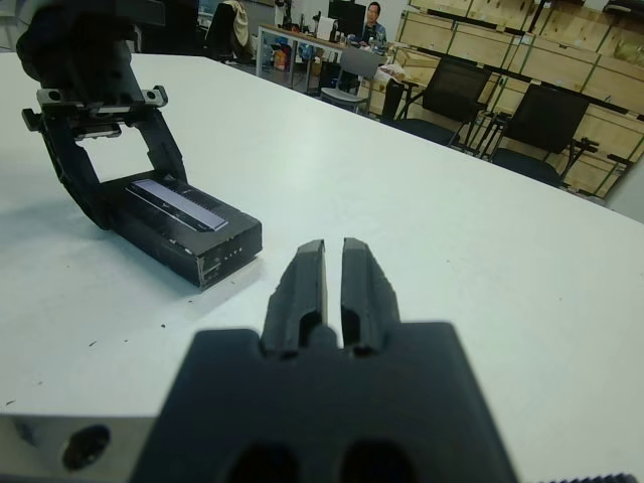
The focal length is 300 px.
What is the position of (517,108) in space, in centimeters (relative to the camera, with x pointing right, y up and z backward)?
(128.9, 104.4, -206.3)

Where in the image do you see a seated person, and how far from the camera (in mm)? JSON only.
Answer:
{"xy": [375, 16], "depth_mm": 3150}

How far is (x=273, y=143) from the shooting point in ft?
1.383

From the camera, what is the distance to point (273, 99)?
0.617m

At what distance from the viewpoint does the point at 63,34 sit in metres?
0.173

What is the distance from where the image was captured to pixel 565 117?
76.51 inches

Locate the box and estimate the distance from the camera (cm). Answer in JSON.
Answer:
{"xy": [190, 229], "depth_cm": 19.2}

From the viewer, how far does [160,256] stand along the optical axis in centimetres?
19.6

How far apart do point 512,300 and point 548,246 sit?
5.81 inches

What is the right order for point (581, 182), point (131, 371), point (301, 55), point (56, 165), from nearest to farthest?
1. point (131, 371)
2. point (56, 165)
3. point (581, 182)
4. point (301, 55)

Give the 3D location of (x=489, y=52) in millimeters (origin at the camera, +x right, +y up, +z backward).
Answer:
(1230, 1608, -2312)

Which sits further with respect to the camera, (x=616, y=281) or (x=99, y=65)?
(x=616, y=281)

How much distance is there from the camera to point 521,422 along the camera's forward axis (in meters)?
0.164

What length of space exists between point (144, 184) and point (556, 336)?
0.331 meters

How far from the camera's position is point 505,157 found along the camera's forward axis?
6.827 feet

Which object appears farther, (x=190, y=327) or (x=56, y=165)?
(x=56, y=165)

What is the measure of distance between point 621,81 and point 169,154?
271.2 centimetres

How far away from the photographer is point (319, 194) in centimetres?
32.7

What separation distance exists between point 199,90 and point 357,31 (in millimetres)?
3587
